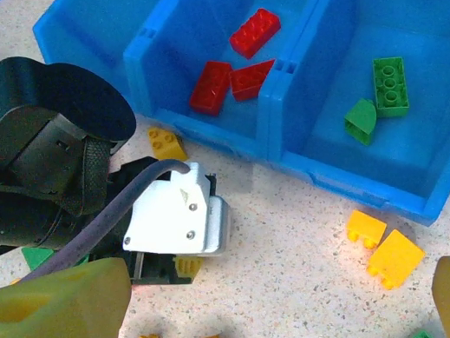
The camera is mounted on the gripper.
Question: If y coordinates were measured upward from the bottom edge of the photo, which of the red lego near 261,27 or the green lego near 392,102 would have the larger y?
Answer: the red lego

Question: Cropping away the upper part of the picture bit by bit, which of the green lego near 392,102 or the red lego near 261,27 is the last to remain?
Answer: the green lego

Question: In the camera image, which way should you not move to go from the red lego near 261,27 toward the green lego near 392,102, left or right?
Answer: left

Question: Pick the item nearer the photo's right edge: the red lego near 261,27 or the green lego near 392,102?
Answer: the green lego

